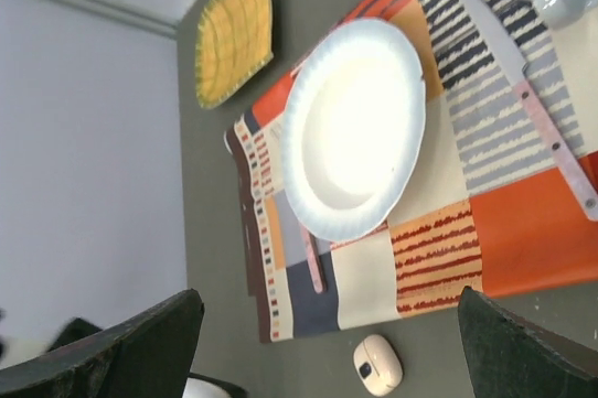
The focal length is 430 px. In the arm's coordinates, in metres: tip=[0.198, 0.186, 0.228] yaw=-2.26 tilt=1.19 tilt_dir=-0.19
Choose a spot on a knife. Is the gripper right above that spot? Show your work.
Knife: pixel (501, 44)
Spot straight below the gripper: (580, 288)
Error right in the image: about -0.044 m
Error up in the image: about 0.185 m
Image right, in the arm's axes = (cos(yaw), sin(yaw)) = (cos(-2.26), sin(-2.26)) = (-0.636, -0.772)
Image up, in the arm's axes = (-sin(yaw), cos(yaw)) = (0.772, -0.636)
Move = error right * image right + error up * image up = -0.044 * (-0.636, -0.772) + 0.185 * (0.772, -0.636) = (0.171, -0.084) m
Goal = tip + move = (0.198, 0.186) + (0.171, -0.084) = (0.369, 0.102) m
Distance to move = sqrt(0.171^2 + (-0.084)^2) = 0.191 m
Lined up (within 0.02 m)? 0.191 >= 0.02, so no
